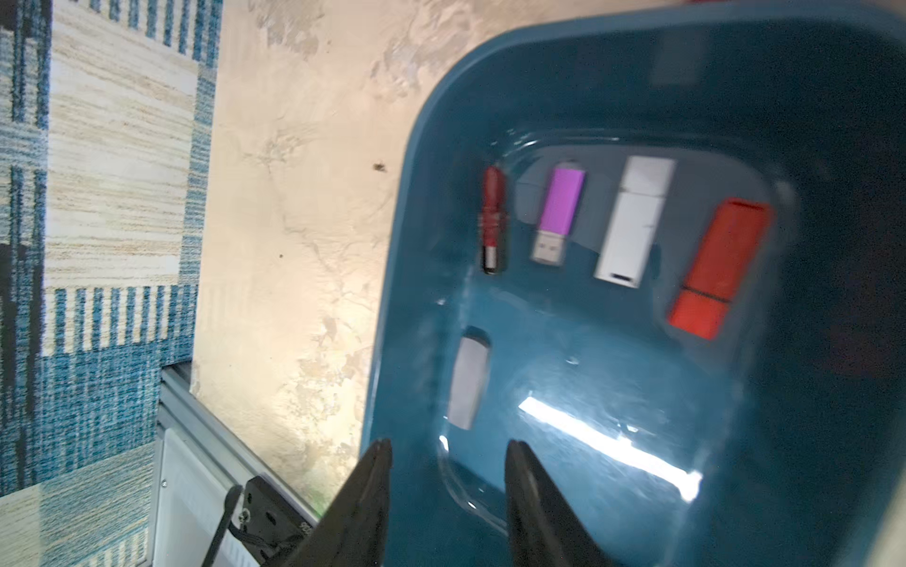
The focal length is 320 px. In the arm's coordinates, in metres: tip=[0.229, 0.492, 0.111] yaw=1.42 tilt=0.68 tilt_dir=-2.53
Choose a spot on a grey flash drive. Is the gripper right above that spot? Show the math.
Grey flash drive: at (469, 378)
Spot straight below the gripper: (536, 377)
Gap right in the picture ~ -0.040 m
Gap up in the picture ~ -0.004 m
Picture right, in the arm's axes = (cos(yaw), sin(yaw)) = (cos(1.42), sin(1.42)) = (0.150, 0.989)
Picture up, in the arm's axes = (-sin(yaw), cos(yaw)) = (-0.989, 0.150)
Move = gap right * picture right + gap up * picture up = -0.040 * (0.150, 0.989) + (-0.004) * (-0.989, 0.150) = (-0.002, -0.040) m
Goal = tip + move = (0.229, 0.492) + (-0.002, -0.040) = (0.227, 0.452) m
Distance to move = sqrt((-0.002)**2 + (-0.040)**2) = 0.040 m
Lined up (within 0.02 m)? 0.040 >= 0.02, so no
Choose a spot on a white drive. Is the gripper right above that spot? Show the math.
White drive: at (634, 220)
Spot straight below the gripper: (536, 377)
Gap right in the picture ~ 0.049 m
Gap up in the picture ~ 0.079 m
Picture right, in the arm's axes = (cos(yaw), sin(yaw)) = (cos(1.42), sin(1.42)) = (0.150, 0.989)
Picture up, in the arm's axes = (-sin(yaw), cos(yaw)) = (-0.989, 0.150)
Move = gap right * picture right + gap up * picture up = 0.049 * (0.150, 0.989) + 0.079 * (-0.989, 0.150) = (-0.071, 0.060) m
Goal = tip + move = (0.229, 0.492) + (-0.071, 0.060) = (0.158, 0.552) m
Distance to move = sqrt((-0.071)**2 + 0.060**2) = 0.093 m
Lined up (within 0.02 m)? 0.093 >= 0.02, so no
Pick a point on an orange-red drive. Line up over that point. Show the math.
Orange-red drive: at (721, 266)
Spot straight below the gripper: (536, 377)
Gap right in the picture ~ 0.082 m
Gap up in the picture ~ 0.058 m
Picture right, in the arm's axes = (cos(yaw), sin(yaw)) = (cos(1.42), sin(1.42)) = (0.150, 0.989)
Picture up, in the arm's axes = (-sin(yaw), cos(yaw)) = (-0.989, 0.150)
Move = gap right * picture right + gap up * picture up = 0.082 * (0.150, 0.989) + 0.058 * (-0.989, 0.150) = (-0.045, 0.090) m
Goal = tip + move = (0.229, 0.492) + (-0.045, 0.090) = (0.184, 0.582) m
Distance to move = sqrt((-0.045)**2 + 0.090**2) = 0.101 m
Already lined up (within 0.02 m)? 0.101 >= 0.02, so no
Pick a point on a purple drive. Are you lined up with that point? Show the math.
Purple drive: at (561, 200)
Spot straight below the gripper: (536, 377)
Gap right in the picture ~ 0.015 m
Gap up in the picture ~ 0.091 m
Picture right, in the arm's axes = (cos(yaw), sin(yaw)) = (cos(1.42), sin(1.42)) = (0.150, 0.989)
Picture up, in the arm's axes = (-sin(yaw), cos(yaw)) = (-0.989, 0.150)
Move = gap right * picture right + gap up * picture up = 0.015 * (0.150, 0.989) + 0.091 * (-0.989, 0.150) = (-0.088, 0.028) m
Goal = tip + move = (0.229, 0.492) + (-0.088, 0.028) = (0.141, 0.520) m
Distance to move = sqrt((-0.088)**2 + 0.028**2) = 0.092 m
Lined up (within 0.02 m)? 0.092 >= 0.02, so no
